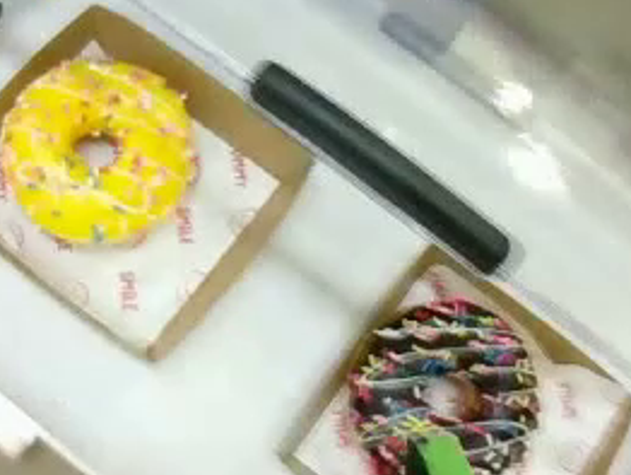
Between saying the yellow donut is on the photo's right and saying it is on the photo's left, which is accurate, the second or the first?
the second
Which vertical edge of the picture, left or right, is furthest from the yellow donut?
right
